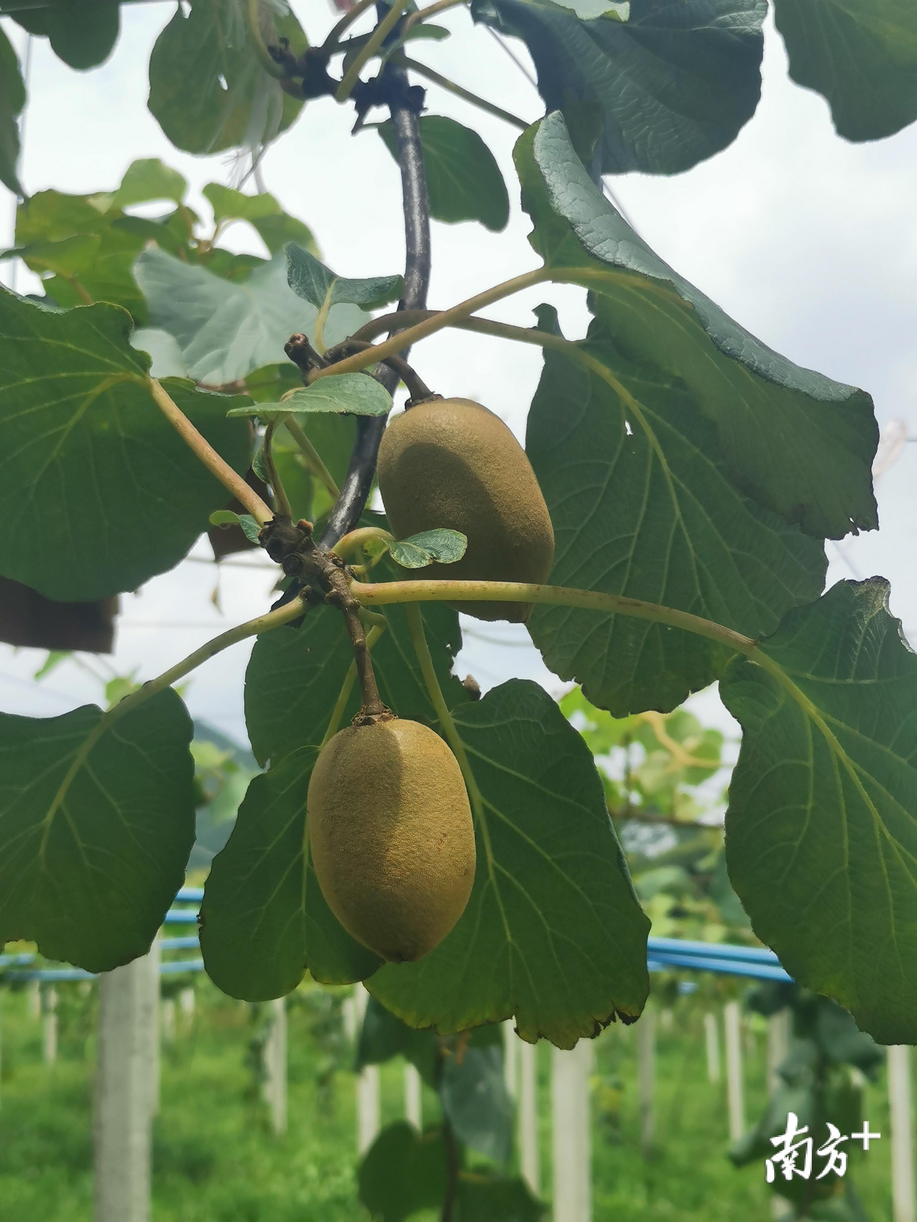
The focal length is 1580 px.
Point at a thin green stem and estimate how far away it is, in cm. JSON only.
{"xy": [552, 599], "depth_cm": 44.4}
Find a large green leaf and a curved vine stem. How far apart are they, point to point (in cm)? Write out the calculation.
Large green leaf: pixel (707, 352), depth ~ 46.8 cm
Curved vine stem: pixel (410, 301), depth ~ 50.5 cm
Offset in the image plane ~ 9.2 cm
Depth offset = 50.5 - 46.8 = 3.7 cm
Distance = sqrt(offset in the image plane**2 + depth offset**2) = sqrt(9.2**2 + 3.7**2) = 9.9 cm
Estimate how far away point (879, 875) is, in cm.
47.6
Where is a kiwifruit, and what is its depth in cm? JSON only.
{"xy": [392, 835], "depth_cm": 39.9}
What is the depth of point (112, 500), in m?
0.540
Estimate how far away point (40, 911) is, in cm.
50.3
